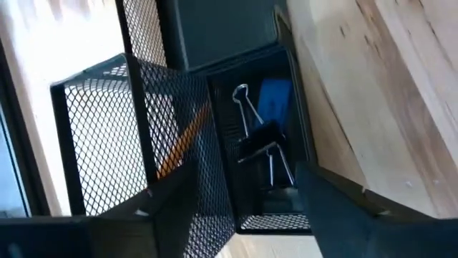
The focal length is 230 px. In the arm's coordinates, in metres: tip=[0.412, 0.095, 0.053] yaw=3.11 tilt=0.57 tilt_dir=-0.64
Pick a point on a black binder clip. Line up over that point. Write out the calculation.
Black binder clip: at (259, 140)
Spot straight below the gripper: (284, 155)
Error right in the image ~ -0.017 m
Error up in the image ~ 0.010 m
Image right, in the arm's axes = (cos(yaw), sin(yaw)) = (cos(3.11), sin(3.11)) = (-1.000, 0.032)
Image up, in the arm's axes = (-sin(yaw), cos(yaw)) = (-0.032, -1.000)
Move = error right * image right + error up * image up = -0.017 * (-1.000, 0.032) + 0.010 * (-0.032, -1.000) = (0.017, -0.011) m
New position = tip + move = (0.412, 0.095) + (0.017, -0.011) = (0.429, 0.084) m
Length of the move = sqrt(0.017**2 + (-0.011)**2) = 0.02025 m
Lined up already (within 0.02 m)? 0.02025 >= 0.02, so no
